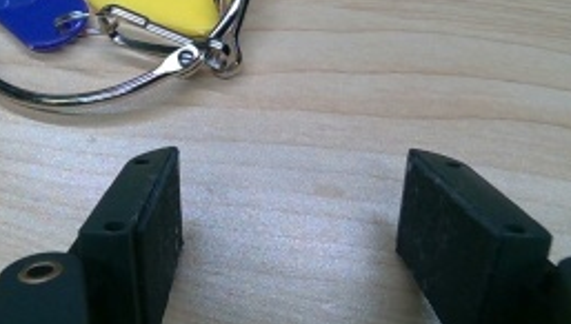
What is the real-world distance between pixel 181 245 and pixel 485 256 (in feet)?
0.209

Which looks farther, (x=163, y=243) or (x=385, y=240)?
(x=385, y=240)

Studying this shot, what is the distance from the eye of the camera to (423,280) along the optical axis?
89mm

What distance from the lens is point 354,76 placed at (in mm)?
137

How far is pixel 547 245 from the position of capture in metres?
0.068

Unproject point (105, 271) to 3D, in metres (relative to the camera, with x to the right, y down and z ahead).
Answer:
(-0.025, 0.016, 0.066)

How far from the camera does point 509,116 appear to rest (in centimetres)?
13.3

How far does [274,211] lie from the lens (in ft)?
0.376

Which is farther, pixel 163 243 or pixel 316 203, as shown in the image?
pixel 316 203

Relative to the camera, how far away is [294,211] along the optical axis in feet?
0.378

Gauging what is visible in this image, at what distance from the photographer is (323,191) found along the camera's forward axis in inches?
4.66

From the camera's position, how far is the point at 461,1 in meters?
0.154

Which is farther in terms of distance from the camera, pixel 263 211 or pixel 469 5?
pixel 469 5

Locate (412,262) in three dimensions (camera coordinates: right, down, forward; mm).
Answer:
(26, 21, 101)

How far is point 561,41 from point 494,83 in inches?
1.14

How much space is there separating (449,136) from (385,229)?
33 mm

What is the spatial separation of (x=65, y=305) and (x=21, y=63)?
0.331ft

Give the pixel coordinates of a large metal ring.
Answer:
(116, 89)
